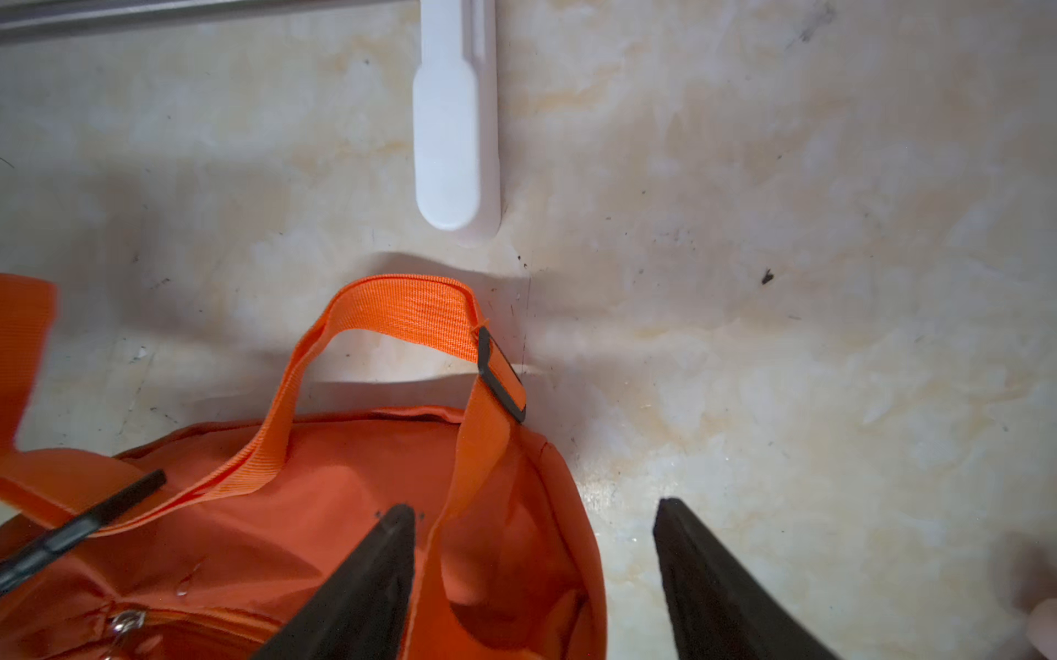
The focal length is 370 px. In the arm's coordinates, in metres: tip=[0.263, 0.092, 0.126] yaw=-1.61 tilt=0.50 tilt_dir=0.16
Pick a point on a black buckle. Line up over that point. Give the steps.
Black buckle: at (490, 379)
Spot straight below the gripper: (556, 424)
Error right in the picture ≈ -0.027 m
Error up in the picture ≈ 0.030 m
Picture right, in the arm's axes = (cos(yaw), sin(yaw)) = (cos(-1.61), sin(-1.61)) = (-0.039, -0.999)
Picture up, in the arm's axes = (-sin(yaw), cos(yaw)) = (0.999, -0.039)
Move = error right × picture right + error up × picture up = -0.027 × (-0.039, -0.999) + 0.030 × (0.999, -0.039) = (0.031, 0.026) m
New position = tip + move = (0.263, 0.092) + (0.031, 0.026) = (0.294, 0.118) m
Distance to move = √(0.031² + 0.026²) = 0.040 m
Lined up before the move (within 0.02 m)? 0.040 ≥ 0.02, so no
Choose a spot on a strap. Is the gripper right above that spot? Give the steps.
Strap: at (424, 310)
Spot straight below the gripper: (556, 424)
Error right in the picture ≈ -0.072 m
Error up in the picture ≈ 0.060 m
Picture right, in the arm's axes = (cos(yaw), sin(yaw)) = (cos(-1.61), sin(-1.61)) = (-0.039, -0.999)
Picture up, in the arm's axes = (-sin(yaw), cos(yaw)) = (0.999, -0.039)
Move = error right × picture right + error up × picture up = -0.072 × (-0.039, -0.999) + 0.060 × (0.999, -0.039) = (0.063, 0.070) m
New position = tip + move = (0.263, 0.092) + (0.063, 0.070) = (0.326, 0.162) m
Distance to move = √(0.063² + 0.070²) = 0.094 m
Lined up (within 0.02 m)? 0.094 ≥ 0.02, so no
